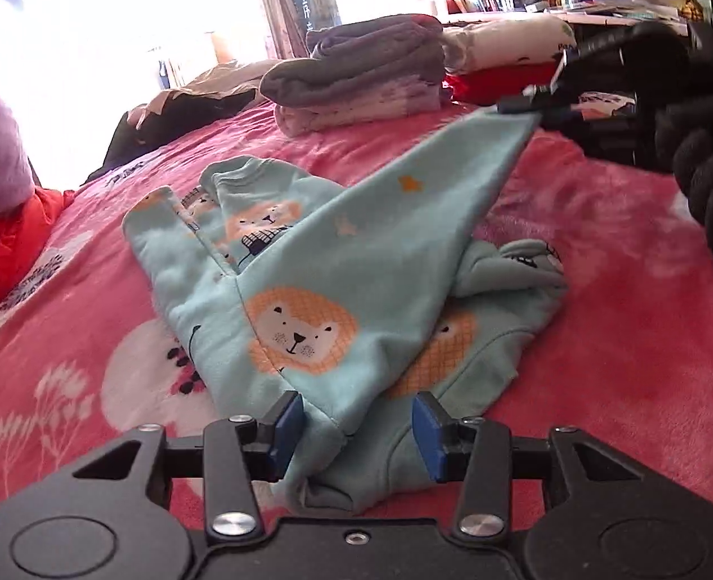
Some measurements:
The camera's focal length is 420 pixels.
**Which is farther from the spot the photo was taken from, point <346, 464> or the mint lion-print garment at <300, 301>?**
The mint lion-print garment at <300, 301>.

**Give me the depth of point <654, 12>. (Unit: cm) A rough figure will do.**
82 centimeters.

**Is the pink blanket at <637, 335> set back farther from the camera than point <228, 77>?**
Nope.

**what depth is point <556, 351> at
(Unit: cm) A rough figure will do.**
19 centimeters.

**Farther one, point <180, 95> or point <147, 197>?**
Point <180, 95>.

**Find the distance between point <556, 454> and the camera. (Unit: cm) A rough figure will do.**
8 centimeters.

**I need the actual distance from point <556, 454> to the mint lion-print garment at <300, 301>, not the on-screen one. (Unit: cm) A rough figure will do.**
17 centimeters.

